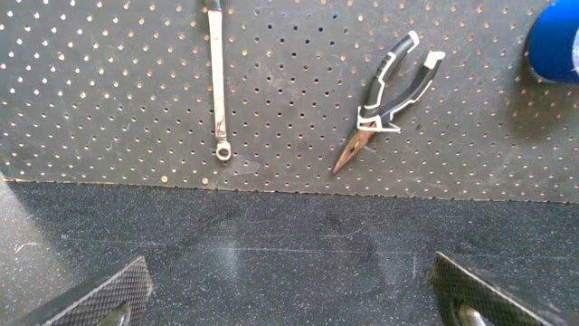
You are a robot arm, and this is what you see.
Say the depth of the wrench located at (x=217, y=81). Tell me briefly.
Roughly 31.0 centimeters.

What's the z-distance of the spot at (x=158, y=215) from the camera? Tell me briefly.
33.8 centimeters or so.

How far does the spot at (x=168, y=230) lie from the point of view of this shot? Tell me briefly.
31.8 centimeters.

